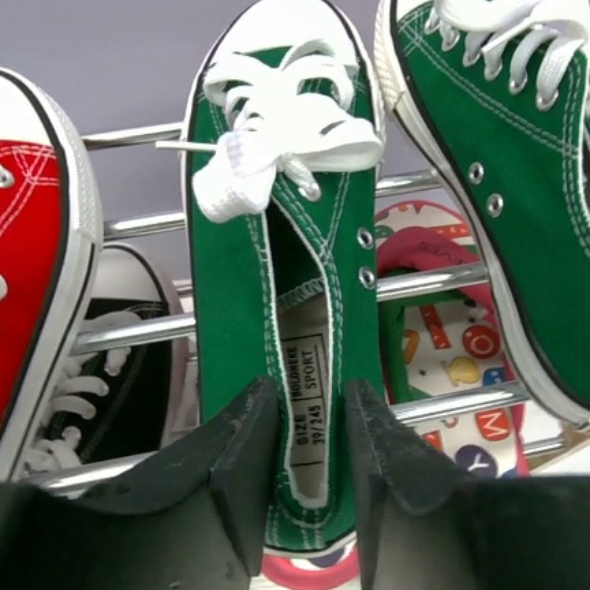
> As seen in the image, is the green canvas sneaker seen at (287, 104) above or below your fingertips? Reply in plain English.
In the image, the green canvas sneaker seen at (287, 104) is above the fingertips.
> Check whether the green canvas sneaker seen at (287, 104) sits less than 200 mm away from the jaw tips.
yes
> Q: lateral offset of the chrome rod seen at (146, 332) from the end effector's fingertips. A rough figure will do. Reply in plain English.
That's 72 mm to the left.
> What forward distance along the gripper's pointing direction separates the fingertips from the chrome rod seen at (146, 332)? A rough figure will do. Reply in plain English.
The chrome rod seen at (146, 332): 59 mm.
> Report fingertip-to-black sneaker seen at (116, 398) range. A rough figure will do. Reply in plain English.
roughly 220 mm
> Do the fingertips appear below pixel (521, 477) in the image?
No.
